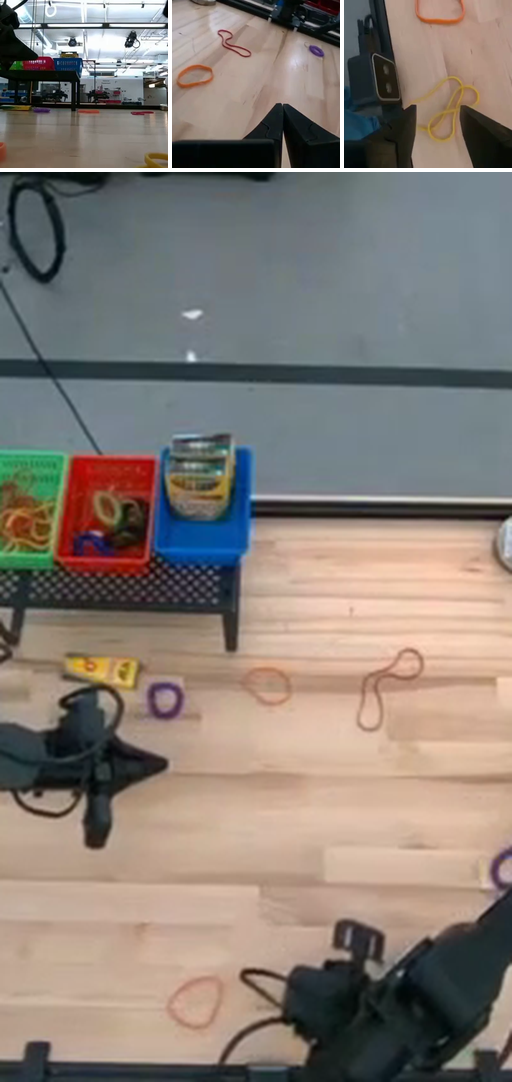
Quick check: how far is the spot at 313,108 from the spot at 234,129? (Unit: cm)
approximately 16.0 cm
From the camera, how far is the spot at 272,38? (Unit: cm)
approximately 48.2 cm
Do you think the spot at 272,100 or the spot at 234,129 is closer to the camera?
the spot at 234,129
